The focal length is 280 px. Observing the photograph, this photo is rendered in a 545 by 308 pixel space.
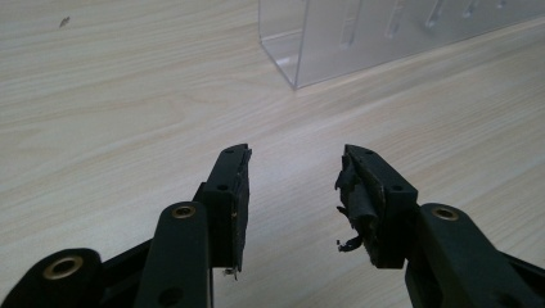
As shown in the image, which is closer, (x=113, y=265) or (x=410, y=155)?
(x=113, y=265)

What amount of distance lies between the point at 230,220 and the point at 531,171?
198 mm

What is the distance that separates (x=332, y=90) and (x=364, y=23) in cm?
4.8

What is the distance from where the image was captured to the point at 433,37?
0.742 ft

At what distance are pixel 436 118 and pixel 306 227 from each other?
0.126 metres

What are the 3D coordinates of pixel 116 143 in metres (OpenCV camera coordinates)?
(-0.096, -0.007, 0.171)

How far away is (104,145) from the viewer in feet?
0.556

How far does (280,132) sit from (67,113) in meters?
0.141

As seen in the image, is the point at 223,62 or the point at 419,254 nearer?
the point at 419,254

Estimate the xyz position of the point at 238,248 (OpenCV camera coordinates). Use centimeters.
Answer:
(-1.0, 2.7, 7.9)

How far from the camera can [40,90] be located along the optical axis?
0.193m

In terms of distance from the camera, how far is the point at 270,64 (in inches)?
8.64

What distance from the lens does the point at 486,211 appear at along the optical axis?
15.6 cm

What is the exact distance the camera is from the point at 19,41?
22.3 centimetres

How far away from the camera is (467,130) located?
190mm

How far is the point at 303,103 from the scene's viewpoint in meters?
0.198

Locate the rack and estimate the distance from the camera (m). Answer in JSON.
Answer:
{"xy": [359, 39], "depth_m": 0.188}

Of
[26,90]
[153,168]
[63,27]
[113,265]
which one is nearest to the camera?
[113,265]
